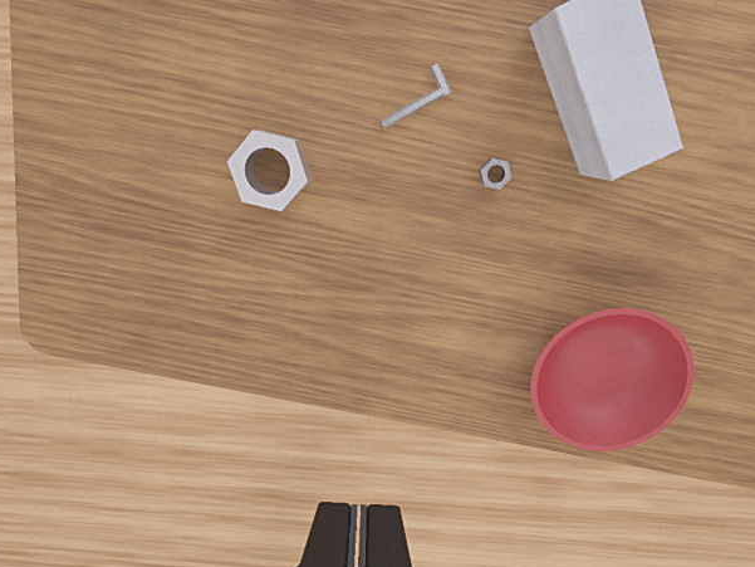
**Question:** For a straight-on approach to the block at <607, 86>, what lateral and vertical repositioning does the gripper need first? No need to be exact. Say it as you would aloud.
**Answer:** Right: ninety-three millimetres / up: one hundred twenty-one millimetres.

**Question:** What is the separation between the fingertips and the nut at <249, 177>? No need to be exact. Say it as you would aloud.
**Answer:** One hundred fifty-nine millimetres.

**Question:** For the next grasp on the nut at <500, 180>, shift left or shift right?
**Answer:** Right.

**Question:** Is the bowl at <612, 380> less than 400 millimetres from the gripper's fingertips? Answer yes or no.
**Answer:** Yes.

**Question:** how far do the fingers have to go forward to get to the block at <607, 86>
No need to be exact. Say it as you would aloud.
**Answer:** Ninety-five millimetres.

